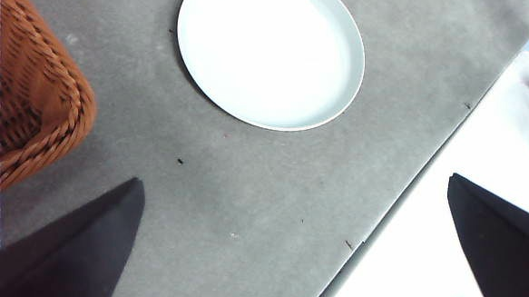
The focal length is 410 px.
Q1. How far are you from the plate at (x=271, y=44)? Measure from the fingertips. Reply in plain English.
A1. Close to 0.298 m.

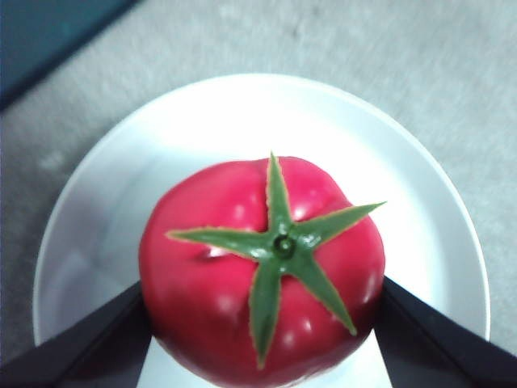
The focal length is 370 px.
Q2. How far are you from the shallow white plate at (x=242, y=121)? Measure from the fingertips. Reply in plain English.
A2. Close to 0.094 m.

